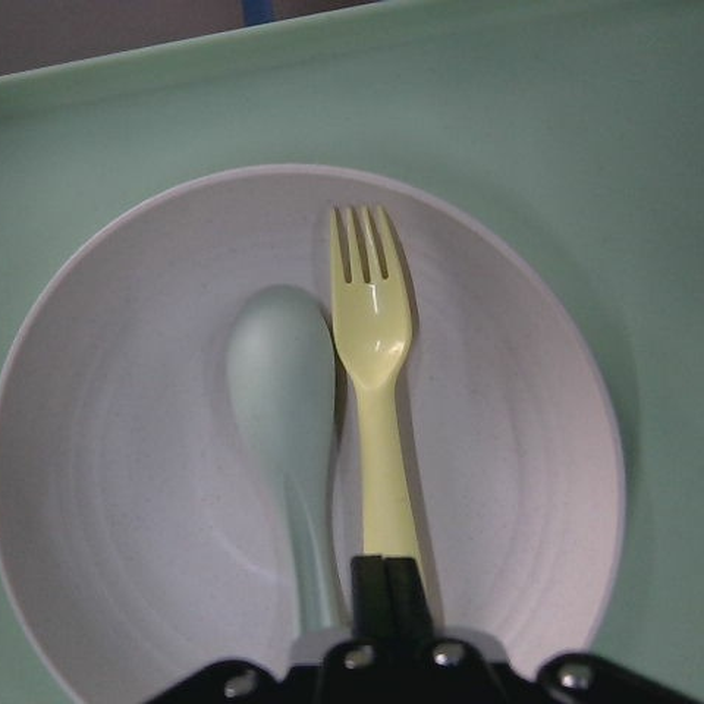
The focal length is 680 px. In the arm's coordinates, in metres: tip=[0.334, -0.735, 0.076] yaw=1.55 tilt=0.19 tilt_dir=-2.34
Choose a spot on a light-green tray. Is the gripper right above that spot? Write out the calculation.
Light-green tray: pixel (618, 138)
Where the gripper would land: (397, 538)
Gap right in the image ≈ 0.073 m
Gap up in the image ≈ 0.126 m
Image right, in the arm's axes = (cos(yaw), sin(yaw)) = (cos(1.55), sin(1.55)) = (0.021, 1.000)
Image up, in the arm's axes = (-sin(yaw), cos(yaw)) = (-1.000, 0.021)
Move = gap right × image right + gap up × image up = 0.073 × (0.021, 1.000) + 0.126 × (-1.000, 0.021) = (-0.124, 0.076) m
Goal = tip + move = (0.334, -0.735) + (-0.124, 0.076) = (0.210, -0.659) m
Distance to move = √((-0.124)² + 0.076²) = 0.145 m
Lined up (within 0.02 m)? 0.145 ≥ 0.02, so no
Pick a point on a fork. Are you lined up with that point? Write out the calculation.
Fork: pixel (370, 292)
Where the gripper would land: (397, 538)
Gap right in the image ≈ -0.007 m
Gap up in the image ≈ 0.079 m
Image right, in the arm's axes = (cos(yaw), sin(yaw)) = (cos(1.55), sin(1.55)) = (0.021, 1.000)
Image up, in the arm's axes = (-sin(yaw), cos(yaw)) = (-1.000, 0.021)
Move = gap right × image right + gap up × image up = -0.007 × (0.021, 1.000) + 0.079 × (-1.000, 0.021) = (-0.079, -0.005) m
Goal = tip + move = (0.334, -0.735) + (-0.079, -0.005) = (0.255, -0.740) m
Distance to move = √((-0.079)² + (-0.005)²) = 0.079 m
Lined up (within 0.02 m)? 0.079 ≥ 0.02, so no
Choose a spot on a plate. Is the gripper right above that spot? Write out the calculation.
Plate: pixel (143, 550)
Where the gripper would land: (397, 538)
Gap right in the image ≈ -0.090 m
Gap up in the image ≈ -0.008 m
Image right, in the arm's axes = (cos(yaw), sin(yaw)) = (cos(1.55), sin(1.55)) = (0.021, 1.000)
Image up, in the arm's axes = (-sin(yaw), cos(yaw)) = (-1.000, 0.021)
Move = gap right × image right + gap up × image up = -0.090 × (0.021, 1.000) + (-0.008) × (-1.000, 0.021) = (0.006, -0.090) m
Goal = tip + move = (0.334, -0.735) + (0.006, -0.090) = (0.340, -0.825) m
Distance to move = √(0.006² + (-0.090)²) = 0.090 m
Lined up (within 0.02 m)? 0.090 ≥ 0.02, so no
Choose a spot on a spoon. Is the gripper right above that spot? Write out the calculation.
Spoon: pixel (279, 358)
Where the gripper would land: (397, 538)
Gap right in the image ≈ -0.035 m
Gap up in the image ≈ 0.058 m
Image right, in the arm's axes = (cos(yaw), sin(yaw)) = (cos(1.55), sin(1.55)) = (0.021, 1.000)
Image up, in the arm's axes = (-sin(yaw), cos(yaw)) = (-1.000, 0.021)
Move = gap right × image right + gap up × image up = -0.035 × (0.021, 1.000) + 0.058 × (-1.000, 0.021) = (-0.059, -0.034) m
Goal = tip + move = (0.334, -0.735) + (-0.059, -0.034) = (0.275, -0.769) m
Distance to move = √((-0.059)² + (-0.034)²) = 0.068 m
Lined up (within 0.02 m)? 0.068 ≥ 0.02, so no
